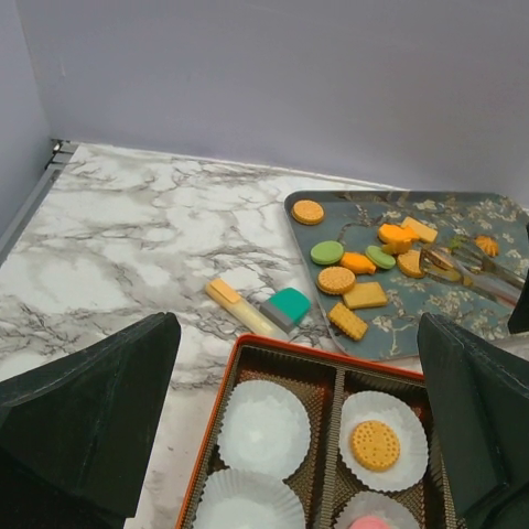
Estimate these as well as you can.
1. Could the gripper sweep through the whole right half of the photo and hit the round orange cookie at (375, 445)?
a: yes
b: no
a
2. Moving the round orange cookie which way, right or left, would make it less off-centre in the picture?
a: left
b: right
a
